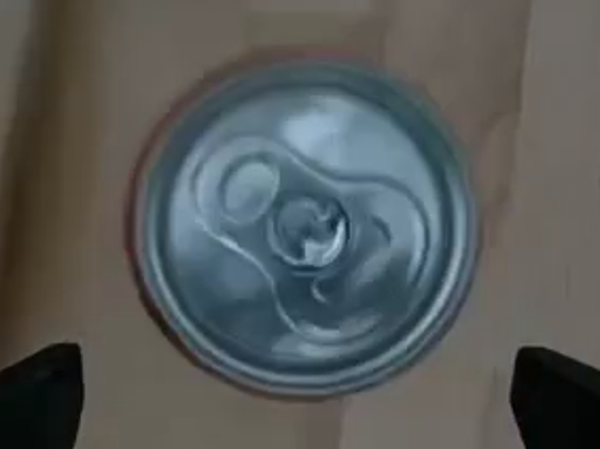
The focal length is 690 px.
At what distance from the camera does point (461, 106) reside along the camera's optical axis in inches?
9.18

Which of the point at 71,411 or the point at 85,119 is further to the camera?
the point at 85,119

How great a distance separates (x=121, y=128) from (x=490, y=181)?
0.12 meters

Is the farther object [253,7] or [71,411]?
[253,7]

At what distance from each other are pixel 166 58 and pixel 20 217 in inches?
2.90

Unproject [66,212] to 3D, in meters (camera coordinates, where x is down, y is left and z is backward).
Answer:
(-0.004, 0.080, -0.229)

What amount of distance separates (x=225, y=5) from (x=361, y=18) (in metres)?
0.04

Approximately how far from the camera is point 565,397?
0.09m

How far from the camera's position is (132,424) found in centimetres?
23.0

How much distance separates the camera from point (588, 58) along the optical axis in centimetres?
23.4

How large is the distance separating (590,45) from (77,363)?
0.20 m

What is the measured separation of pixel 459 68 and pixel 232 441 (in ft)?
0.48

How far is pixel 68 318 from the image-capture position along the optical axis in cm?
23.0

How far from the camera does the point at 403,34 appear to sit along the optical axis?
23.3 centimetres

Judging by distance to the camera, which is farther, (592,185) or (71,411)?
(592,185)

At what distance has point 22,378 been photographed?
87 millimetres

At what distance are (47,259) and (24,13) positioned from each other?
0.08m

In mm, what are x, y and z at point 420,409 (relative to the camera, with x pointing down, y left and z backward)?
(63, -40, -233)

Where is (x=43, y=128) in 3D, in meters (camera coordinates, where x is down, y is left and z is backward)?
(-0.033, 0.088, -0.229)

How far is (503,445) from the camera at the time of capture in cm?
23.4

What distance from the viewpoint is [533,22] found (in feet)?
0.77
